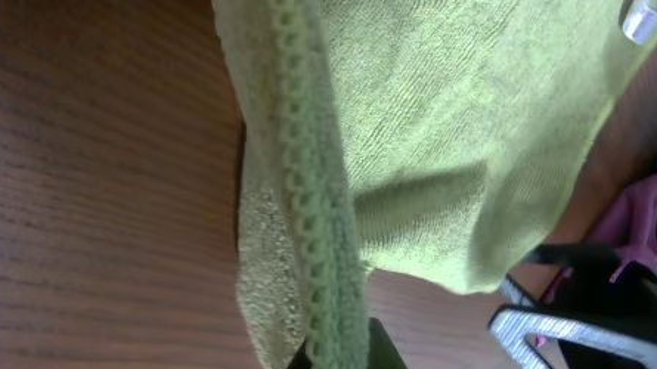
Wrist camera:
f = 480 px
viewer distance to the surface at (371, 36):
17 centimeters
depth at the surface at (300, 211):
8 centimeters
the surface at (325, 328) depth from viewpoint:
7 centimeters
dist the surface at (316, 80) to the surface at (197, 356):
15 centimeters
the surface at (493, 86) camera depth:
22 centimeters
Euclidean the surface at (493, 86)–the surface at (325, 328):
18 centimeters
